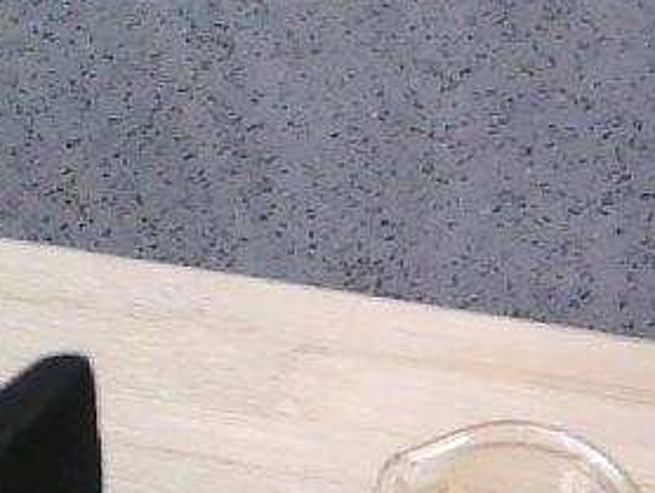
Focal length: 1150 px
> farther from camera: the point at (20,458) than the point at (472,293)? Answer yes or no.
No
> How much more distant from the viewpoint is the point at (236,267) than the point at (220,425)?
Roughly 49 millimetres
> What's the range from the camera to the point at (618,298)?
Roughly 301 millimetres
